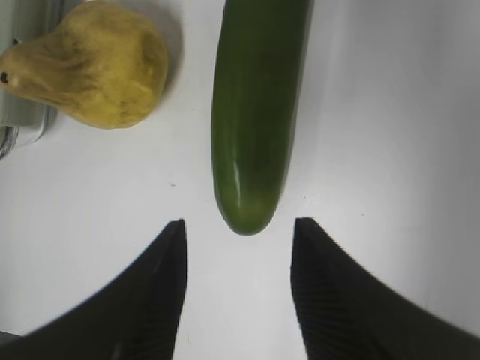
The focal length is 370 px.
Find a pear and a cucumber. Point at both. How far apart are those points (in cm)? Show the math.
Pear: at (99, 69), depth ~ 19.1 cm
Cucumber: at (262, 35), depth ~ 18.8 cm
Difference in the image plane ~ 8.6 cm
Depth difference = 19.1 - 18.8 = 0.3 cm
Distance = sqrt(difference in the image plane**2 + depth difference**2) = sqrt(8.6**2 + 0.3**2) = 8.6 cm
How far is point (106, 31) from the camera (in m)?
0.192
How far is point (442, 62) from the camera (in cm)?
20.0
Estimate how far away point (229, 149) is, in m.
0.197
